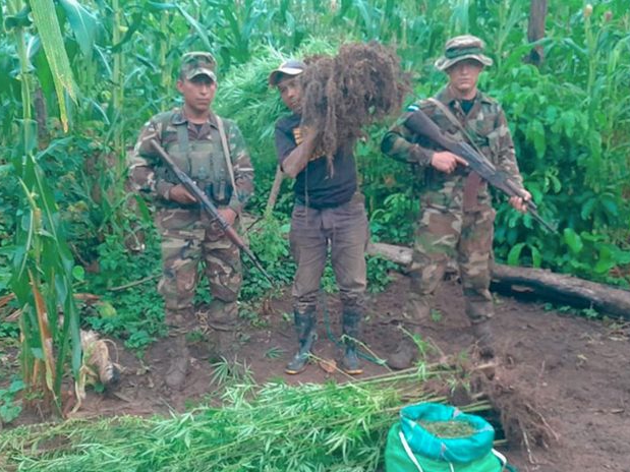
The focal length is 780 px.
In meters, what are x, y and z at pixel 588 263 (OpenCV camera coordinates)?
(2.21, 0.23, 6.33)

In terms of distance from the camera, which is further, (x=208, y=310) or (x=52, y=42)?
(x=208, y=310)

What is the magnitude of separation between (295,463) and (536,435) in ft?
4.23

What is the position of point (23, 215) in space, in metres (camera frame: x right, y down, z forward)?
(-1.56, -0.11, 4.19)

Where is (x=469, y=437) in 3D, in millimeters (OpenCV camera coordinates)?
(679, 887, 3431)

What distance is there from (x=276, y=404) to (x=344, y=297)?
1369mm

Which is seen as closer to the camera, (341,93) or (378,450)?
(378,450)

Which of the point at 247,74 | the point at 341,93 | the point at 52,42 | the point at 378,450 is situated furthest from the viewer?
the point at 247,74

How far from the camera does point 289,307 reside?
246 inches

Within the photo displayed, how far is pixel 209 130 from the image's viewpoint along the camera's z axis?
500 cm

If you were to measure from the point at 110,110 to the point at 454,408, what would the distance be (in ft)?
12.0

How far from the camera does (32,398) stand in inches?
175

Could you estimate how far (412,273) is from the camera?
532 centimetres

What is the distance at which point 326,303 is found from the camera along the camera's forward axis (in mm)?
6215

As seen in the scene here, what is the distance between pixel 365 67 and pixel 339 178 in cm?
72

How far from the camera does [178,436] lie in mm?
3702

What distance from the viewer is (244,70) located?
23.2 feet

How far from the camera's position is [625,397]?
483 cm

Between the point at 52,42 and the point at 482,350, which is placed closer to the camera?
the point at 52,42

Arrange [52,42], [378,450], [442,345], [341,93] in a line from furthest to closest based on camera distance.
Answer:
[442,345] → [341,93] → [378,450] → [52,42]

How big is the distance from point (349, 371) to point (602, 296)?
2.15 meters

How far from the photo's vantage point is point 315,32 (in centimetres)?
820

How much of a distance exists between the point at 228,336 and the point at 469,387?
1950 mm
